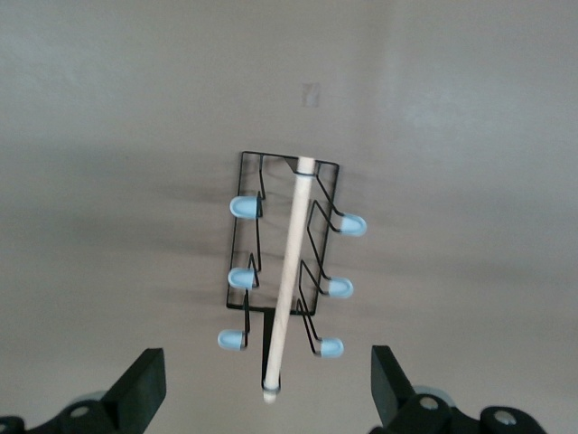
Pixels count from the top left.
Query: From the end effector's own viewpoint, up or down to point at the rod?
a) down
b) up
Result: b
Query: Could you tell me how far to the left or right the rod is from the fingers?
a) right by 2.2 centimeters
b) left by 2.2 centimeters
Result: a
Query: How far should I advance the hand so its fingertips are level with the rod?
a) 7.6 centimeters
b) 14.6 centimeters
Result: b
